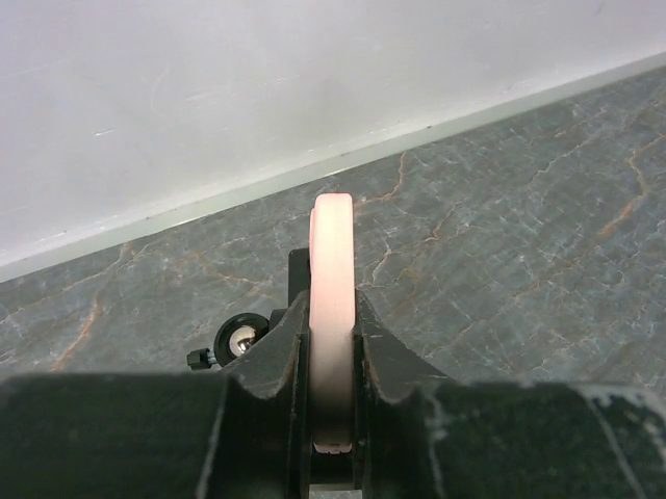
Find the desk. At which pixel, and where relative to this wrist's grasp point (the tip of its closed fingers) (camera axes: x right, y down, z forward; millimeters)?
(500, 260), offset (151, -10, 228)

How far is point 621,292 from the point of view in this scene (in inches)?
13.96

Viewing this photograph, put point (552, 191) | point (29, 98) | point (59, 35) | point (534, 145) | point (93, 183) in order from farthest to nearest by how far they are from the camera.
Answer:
1. point (534, 145)
2. point (552, 191)
3. point (93, 183)
4. point (29, 98)
5. point (59, 35)

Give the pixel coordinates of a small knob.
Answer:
(242, 338)

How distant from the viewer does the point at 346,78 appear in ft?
1.28

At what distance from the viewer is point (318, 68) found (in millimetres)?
371

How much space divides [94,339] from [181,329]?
0.264ft

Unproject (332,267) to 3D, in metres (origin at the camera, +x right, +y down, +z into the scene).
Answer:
(-0.002, 0.005, 0.115)

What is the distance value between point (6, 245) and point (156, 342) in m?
0.20

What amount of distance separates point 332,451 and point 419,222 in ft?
1.04

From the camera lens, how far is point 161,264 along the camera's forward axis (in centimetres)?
39.8

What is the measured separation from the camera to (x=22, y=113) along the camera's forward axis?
0.31m

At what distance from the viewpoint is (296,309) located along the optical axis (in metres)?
0.13

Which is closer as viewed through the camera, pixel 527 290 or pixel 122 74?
pixel 122 74

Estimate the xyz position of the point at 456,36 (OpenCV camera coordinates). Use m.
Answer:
(0.114, -0.209, 0.394)

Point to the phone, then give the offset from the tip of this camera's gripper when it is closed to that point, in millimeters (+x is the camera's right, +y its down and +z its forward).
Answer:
(333,235), offset (0, -23, -28)

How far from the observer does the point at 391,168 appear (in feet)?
1.44

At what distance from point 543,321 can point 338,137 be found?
275 mm

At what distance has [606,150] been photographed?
0.43 meters

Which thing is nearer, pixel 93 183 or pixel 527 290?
pixel 527 290
